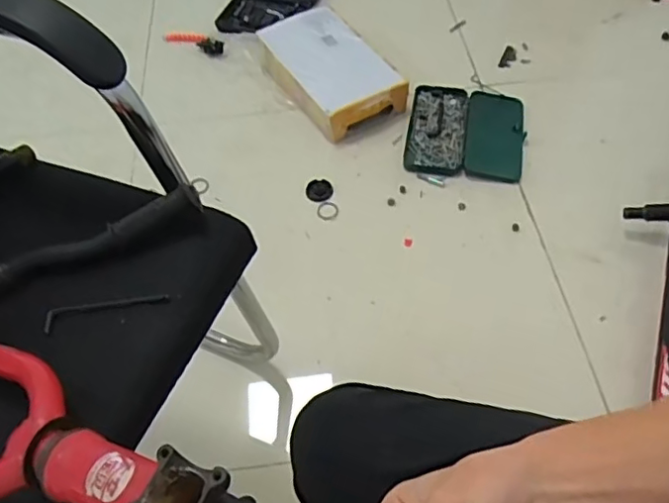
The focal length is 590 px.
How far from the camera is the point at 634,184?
1266 millimetres

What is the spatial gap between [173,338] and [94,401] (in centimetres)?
8.3

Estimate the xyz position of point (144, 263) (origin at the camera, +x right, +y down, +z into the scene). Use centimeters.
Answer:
(-17.5, 1.1, 54.6)

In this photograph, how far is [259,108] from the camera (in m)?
1.340

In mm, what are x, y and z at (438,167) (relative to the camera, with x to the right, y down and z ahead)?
(214, -171, 1209)

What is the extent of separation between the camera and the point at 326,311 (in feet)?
3.449

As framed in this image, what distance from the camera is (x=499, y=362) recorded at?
1.008 metres

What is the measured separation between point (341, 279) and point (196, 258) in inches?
20.93

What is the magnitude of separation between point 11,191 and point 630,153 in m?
1.175

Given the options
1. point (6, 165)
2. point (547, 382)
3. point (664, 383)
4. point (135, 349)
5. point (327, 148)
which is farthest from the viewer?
point (327, 148)

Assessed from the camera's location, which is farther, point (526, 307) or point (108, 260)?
point (526, 307)

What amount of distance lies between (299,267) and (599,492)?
78.8 centimetres

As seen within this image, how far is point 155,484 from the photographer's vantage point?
312 millimetres

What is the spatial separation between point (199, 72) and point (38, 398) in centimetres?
110.0

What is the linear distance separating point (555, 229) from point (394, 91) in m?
0.432

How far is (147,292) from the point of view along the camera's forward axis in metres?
0.537

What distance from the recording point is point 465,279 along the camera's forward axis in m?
1.080

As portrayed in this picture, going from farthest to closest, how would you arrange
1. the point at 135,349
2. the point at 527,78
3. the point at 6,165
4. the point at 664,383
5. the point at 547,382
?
the point at 527,78 → the point at 547,382 → the point at 664,383 → the point at 6,165 → the point at 135,349

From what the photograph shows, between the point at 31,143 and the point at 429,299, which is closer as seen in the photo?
the point at 429,299

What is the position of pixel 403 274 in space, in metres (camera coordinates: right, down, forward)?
(0.127, 0.043, 1.094)

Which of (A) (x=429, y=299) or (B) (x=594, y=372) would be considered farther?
(A) (x=429, y=299)

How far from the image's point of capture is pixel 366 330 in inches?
41.14

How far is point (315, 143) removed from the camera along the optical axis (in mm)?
1275
